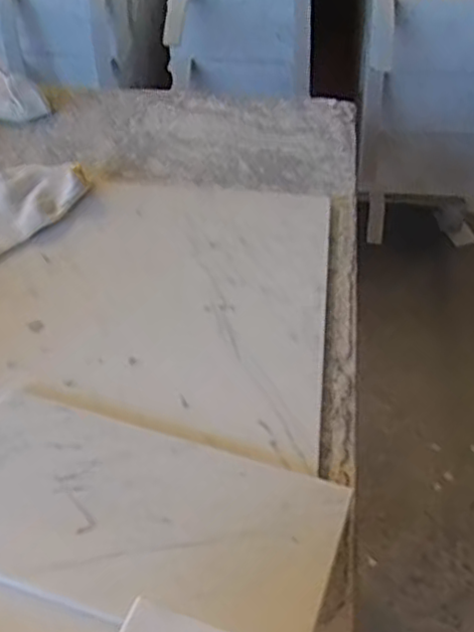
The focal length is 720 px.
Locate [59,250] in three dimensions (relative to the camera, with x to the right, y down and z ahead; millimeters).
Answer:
(-185, -68, 761)

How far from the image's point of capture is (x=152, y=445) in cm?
57.4

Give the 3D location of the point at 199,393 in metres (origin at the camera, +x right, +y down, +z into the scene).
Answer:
(-0.033, 0.069, 0.628)

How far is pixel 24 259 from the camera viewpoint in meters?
0.75

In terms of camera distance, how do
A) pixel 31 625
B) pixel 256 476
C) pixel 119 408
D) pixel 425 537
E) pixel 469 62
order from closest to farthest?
pixel 31 625
pixel 256 476
pixel 119 408
pixel 425 537
pixel 469 62

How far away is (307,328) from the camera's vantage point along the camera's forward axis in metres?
0.69

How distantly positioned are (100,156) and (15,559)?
21.51 inches

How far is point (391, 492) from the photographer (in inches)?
58.13

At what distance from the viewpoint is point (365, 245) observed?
6.176 feet

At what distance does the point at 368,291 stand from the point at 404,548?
74.7cm

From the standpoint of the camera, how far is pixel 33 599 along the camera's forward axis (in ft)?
1.60

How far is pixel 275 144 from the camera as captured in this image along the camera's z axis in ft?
3.07

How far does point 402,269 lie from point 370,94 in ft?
1.51

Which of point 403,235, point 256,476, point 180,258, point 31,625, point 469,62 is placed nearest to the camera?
point 31,625

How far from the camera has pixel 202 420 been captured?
608 millimetres

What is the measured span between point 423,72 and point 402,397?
29.59 inches

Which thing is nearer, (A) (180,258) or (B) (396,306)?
(A) (180,258)

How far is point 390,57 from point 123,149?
944mm

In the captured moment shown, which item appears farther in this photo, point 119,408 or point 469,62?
point 469,62

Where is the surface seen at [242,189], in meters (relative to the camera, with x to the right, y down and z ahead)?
(0.006, -0.149, 0.859)

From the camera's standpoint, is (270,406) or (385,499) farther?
(385,499)

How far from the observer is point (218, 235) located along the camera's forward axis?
0.78m

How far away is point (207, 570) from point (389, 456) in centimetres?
110.9
